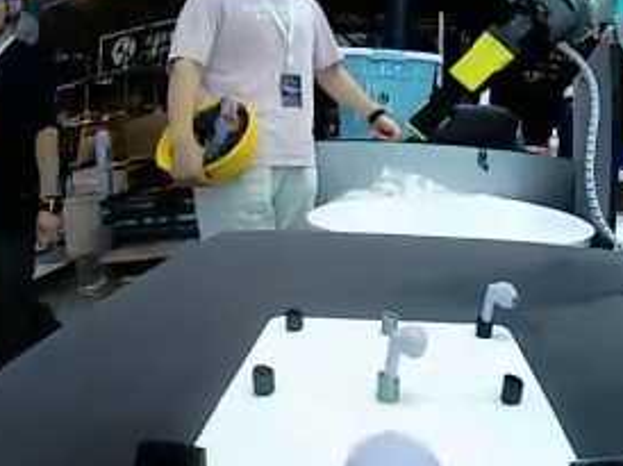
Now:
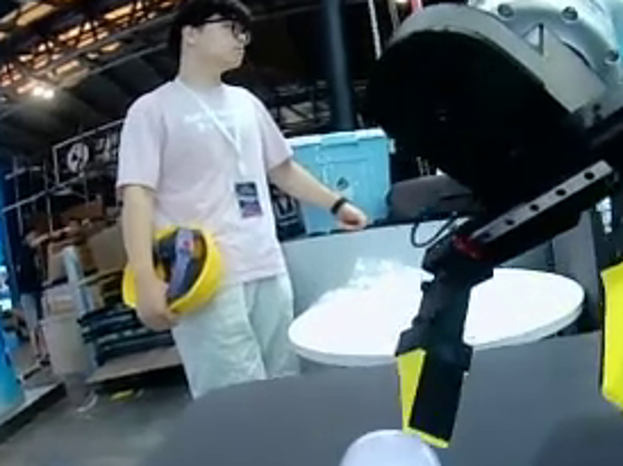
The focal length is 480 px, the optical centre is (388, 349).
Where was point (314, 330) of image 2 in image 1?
[332, 217]
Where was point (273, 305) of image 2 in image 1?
[297, 193]
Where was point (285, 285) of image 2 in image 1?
[311, 177]
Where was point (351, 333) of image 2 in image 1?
[366, 220]
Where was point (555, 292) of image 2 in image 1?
[568, 225]
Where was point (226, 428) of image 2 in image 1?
[235, 254]
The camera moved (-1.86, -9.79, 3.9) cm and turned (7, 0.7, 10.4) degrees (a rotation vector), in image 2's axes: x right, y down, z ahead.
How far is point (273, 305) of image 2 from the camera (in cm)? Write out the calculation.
In image 1: (297, 193)
Lens distortion: too large to triangulate
Depth ~ 118.1 cm
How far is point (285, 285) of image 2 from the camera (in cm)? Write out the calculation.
In image 1: (311, 177)
Lens distortion: too large to triangulate
Depth ~ 120.8 cm
